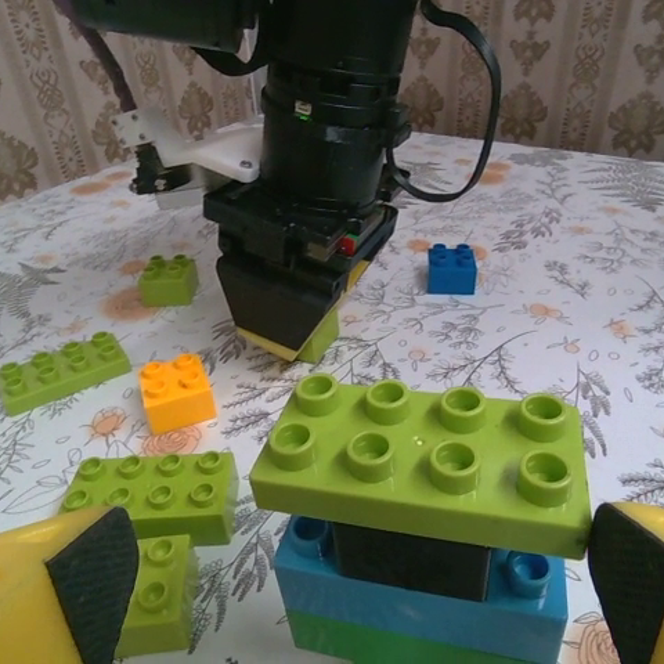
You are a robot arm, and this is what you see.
(1) After a horizontal flip of the image, would the orange brick at (176, 392) sit on the right side of the blue brick at (453, 269)?
Solution: yes
(2) Could a small rightward step, from the camera's view, help line the gripper up with the orange brick at (176, 392)?
Solution: no
(3) If the image centre were the origin and the x-axis pointed left, would the blue brick at (453, 269)'s x value be negative or positive?
Solution: negative
